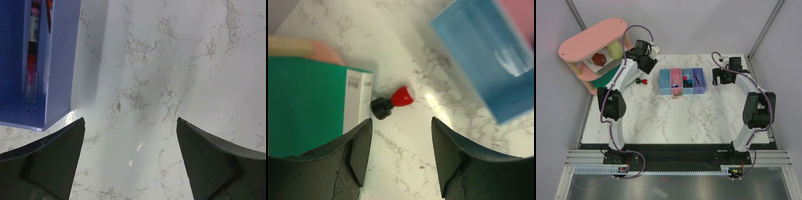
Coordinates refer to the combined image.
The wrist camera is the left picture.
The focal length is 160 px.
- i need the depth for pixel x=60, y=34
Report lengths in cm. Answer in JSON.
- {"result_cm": 16.5}
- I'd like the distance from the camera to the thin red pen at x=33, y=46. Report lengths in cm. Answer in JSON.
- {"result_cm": 21.1}
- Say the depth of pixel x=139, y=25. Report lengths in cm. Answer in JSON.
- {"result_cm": 21.0}
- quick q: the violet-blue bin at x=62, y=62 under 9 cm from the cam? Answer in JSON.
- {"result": false}
